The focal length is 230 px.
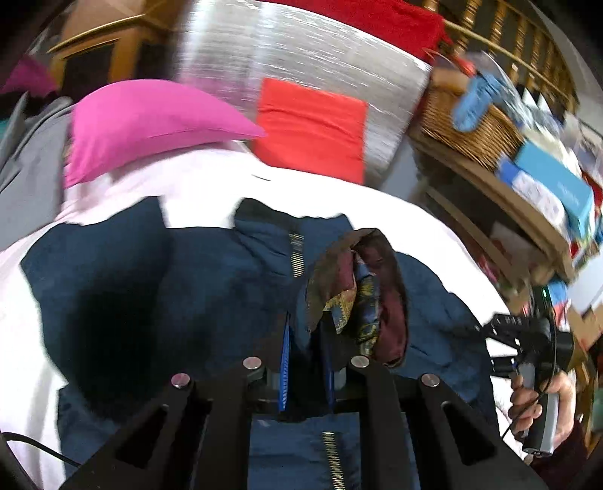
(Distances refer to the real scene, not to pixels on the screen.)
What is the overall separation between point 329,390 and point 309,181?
544mm

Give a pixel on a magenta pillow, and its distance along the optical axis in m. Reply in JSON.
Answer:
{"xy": [150, 124], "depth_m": 0.263}

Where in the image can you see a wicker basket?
[487,142]

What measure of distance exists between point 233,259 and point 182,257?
0.060 m

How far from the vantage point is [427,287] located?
0.308 meters

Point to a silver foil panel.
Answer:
(301, 49)

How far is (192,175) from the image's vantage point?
0.391 meters

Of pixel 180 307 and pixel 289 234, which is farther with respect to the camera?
pixel 289 234

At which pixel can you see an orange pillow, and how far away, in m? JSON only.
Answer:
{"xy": [312, 128], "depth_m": 0.666}

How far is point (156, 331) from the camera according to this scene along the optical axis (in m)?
0.176

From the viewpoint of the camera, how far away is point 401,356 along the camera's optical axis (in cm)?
12.5

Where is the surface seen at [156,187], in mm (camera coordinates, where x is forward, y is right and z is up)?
(364, -276, 137)

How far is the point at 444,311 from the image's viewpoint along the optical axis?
0.270 m

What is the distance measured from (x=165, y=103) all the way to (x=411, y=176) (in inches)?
42.52

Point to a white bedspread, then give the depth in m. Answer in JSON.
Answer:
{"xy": [339, 200], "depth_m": 0.522}

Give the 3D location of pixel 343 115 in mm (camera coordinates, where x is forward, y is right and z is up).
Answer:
(701, 151, 513)

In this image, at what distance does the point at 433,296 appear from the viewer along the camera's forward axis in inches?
11.46

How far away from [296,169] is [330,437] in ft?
2.086

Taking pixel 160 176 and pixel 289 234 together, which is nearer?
pixel 289 234

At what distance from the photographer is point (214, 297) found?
22.4 centimetres

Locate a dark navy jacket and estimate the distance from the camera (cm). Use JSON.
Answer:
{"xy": [211, 279], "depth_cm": 23.5}

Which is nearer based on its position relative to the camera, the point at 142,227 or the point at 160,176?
the point at 142,227

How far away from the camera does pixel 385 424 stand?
46mm
